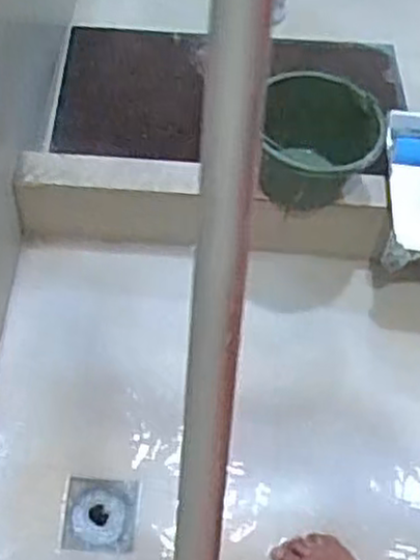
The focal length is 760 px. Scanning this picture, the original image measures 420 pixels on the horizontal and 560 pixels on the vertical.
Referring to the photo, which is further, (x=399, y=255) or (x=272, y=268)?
(x=272, y=268)

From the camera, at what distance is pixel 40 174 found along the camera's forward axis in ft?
4.821

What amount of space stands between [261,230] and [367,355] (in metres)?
0.330

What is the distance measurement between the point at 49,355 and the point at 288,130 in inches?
25.39

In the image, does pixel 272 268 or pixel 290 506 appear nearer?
pixel 290 506

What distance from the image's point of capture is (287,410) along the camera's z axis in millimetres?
1468

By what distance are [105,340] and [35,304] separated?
0.166m

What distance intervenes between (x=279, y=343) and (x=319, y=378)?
0.102m

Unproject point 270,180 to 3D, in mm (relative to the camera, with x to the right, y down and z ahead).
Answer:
(118, -195, 1492)

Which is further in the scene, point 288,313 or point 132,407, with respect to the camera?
point 288,313

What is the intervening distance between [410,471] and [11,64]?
1.324 meters

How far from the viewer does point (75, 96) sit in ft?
6.481

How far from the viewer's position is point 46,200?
1.518 m

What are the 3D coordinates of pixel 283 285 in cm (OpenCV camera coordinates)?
(15.1, 1.0, 157.9)

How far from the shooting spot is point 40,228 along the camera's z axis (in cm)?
156.3

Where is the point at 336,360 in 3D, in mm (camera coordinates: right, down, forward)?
(250, 158, 1535)

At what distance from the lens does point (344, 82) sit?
146.1cm

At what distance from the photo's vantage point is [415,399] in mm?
1512

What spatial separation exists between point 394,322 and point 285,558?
1.827 ft

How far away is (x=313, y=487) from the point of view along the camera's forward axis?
1394 millimetres

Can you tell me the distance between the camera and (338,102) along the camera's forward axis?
147.8 cm
